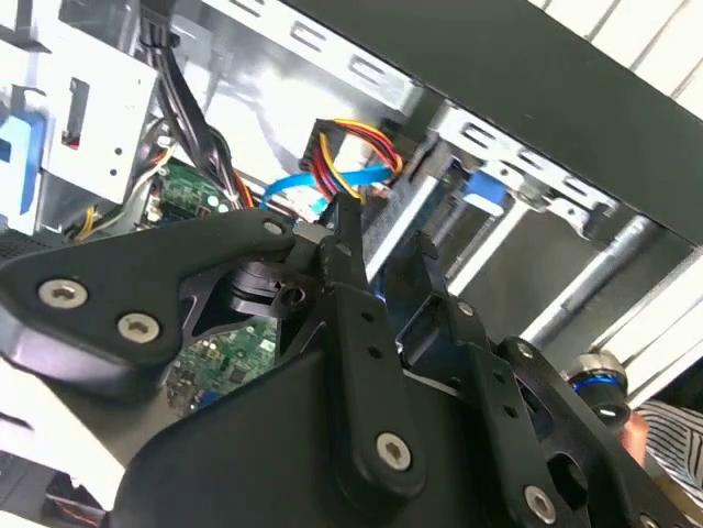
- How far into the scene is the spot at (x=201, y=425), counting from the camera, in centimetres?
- approx. 6.2cm
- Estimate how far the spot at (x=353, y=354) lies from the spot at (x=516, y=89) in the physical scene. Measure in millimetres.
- approx. 116mm
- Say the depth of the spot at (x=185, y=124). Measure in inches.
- approx. 8.2in
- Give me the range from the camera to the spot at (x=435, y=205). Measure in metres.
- approx. 0.196m
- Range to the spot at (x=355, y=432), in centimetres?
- approx. 6.3cm
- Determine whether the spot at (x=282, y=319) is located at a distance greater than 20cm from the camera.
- no
